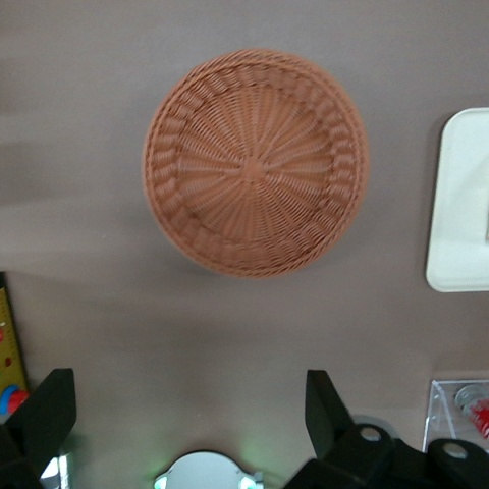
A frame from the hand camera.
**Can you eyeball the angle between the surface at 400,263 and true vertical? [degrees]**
~90°.

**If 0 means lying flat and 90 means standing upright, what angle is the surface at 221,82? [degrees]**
~57°.

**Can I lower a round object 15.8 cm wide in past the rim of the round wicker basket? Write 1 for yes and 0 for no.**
1

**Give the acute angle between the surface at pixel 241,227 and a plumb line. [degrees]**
~88°.

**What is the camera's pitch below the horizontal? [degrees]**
~73°.

